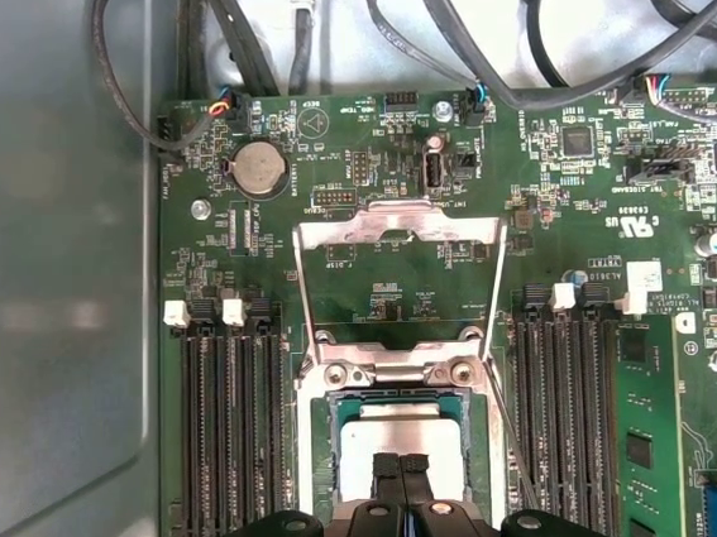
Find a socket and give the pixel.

column 349, row 377

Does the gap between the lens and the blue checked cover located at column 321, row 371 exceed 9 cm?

No blue checked cover in view.

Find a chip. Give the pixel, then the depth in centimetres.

column 383, row 431, 17.5 cm

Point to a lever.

column 508, row 426

